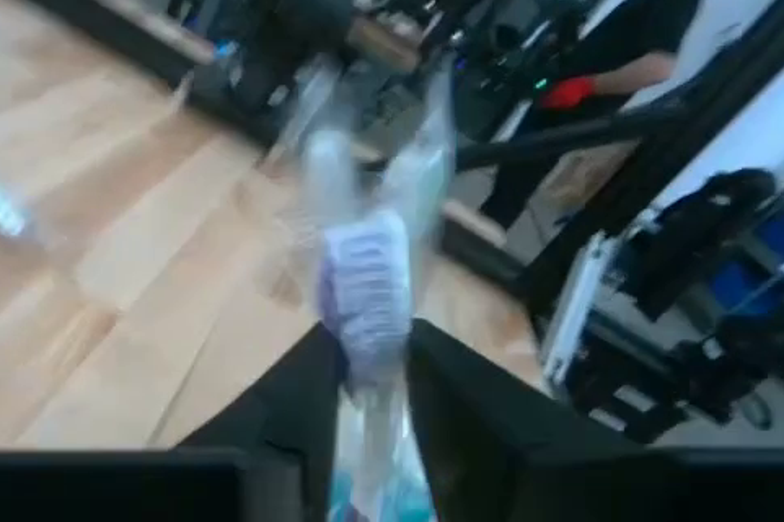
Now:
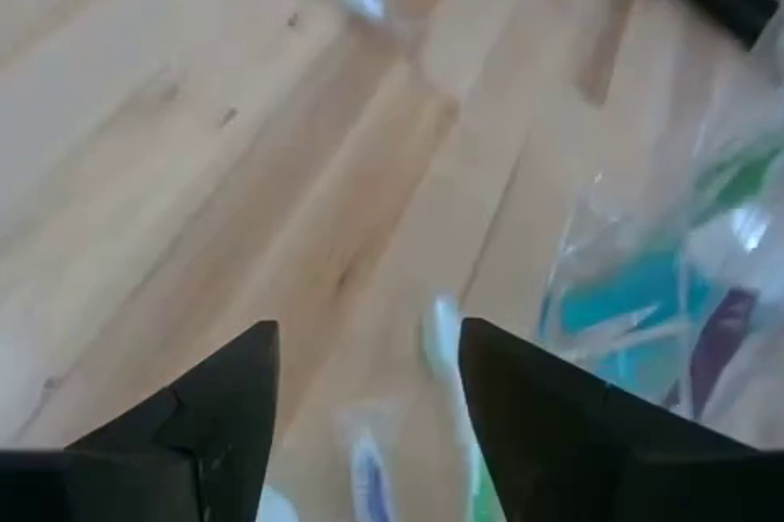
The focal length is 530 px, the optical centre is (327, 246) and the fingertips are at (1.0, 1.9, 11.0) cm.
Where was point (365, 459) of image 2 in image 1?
out of view
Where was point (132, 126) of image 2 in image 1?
out of view
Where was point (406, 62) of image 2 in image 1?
[56, 275]
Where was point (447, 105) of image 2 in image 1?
[103, 315]
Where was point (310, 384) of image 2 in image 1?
out of view
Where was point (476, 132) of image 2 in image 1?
[138, 340]
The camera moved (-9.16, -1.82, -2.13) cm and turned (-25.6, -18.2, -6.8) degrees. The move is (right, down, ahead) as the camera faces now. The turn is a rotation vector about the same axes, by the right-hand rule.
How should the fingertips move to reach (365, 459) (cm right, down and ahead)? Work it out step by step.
Same point in image 1: out of view, so can't triangulate
Estimated depth ~ 20.7 cm
Right of the camera = (x - centre x) * depth / focal length = (365 - 327) * 20.7 / 530 = 1.5 cm
Down from the camera = (y - centre y) * depth / focal length = (459 - 246) * 20.7 / 530 = 8.3 cm
Offset = (right, down, depth) - fingertips = (1.5, 8.3, 20.7) - (1.0, 1.9, 11.0) = (0.5, 6.4, 9.7) cm
Between the fingers? no
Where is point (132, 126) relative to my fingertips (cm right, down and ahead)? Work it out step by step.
Same point in image 1: out of view, so can't triangulate
Estimated depth ~ 22.5 cm
Right of the camera = (x - centre x) * depth / focal length = (132 - 327) * 22.5 / 530 = -8.3 cm
Down from the camera = (y - centre y) * depth / focal length = (126 - 246) * 22.5 / 530 = -5.1 cm
Offset = (right, down, depth) - fingertips = (-8.3, -5.1, 22.5) - (1.0, 1.9, 11.0) = (-9.3, -7.0, 11.5) cm
Between the fingers? no
